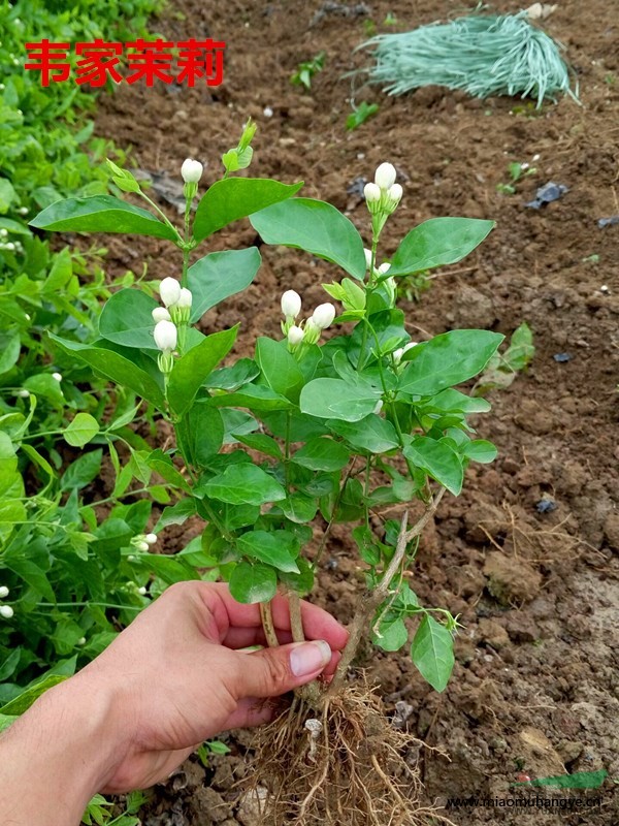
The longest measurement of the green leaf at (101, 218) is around 0.077 meters.
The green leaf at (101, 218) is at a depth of 0.599 meters.
